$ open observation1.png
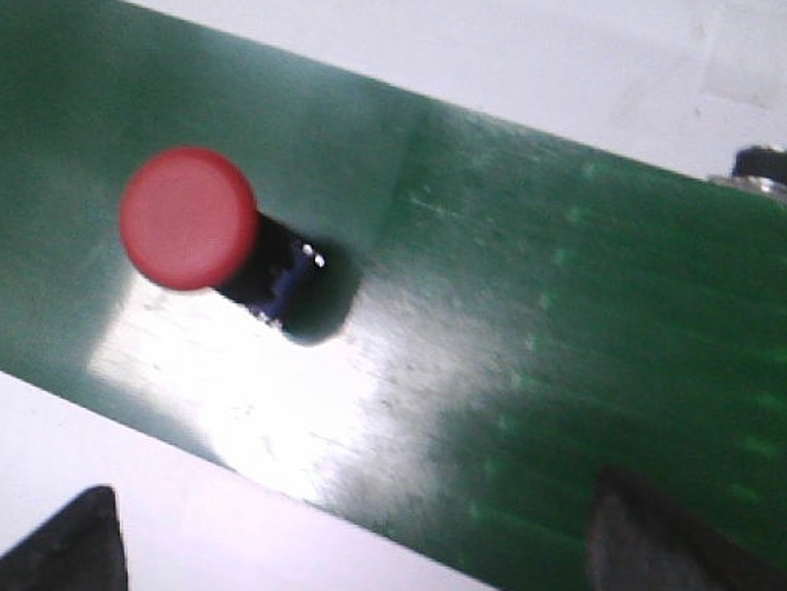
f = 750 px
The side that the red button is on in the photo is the left.
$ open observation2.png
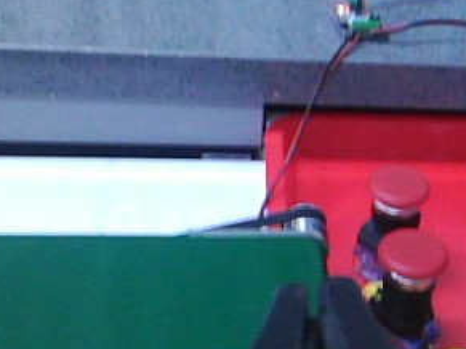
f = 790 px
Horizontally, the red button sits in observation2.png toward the right.
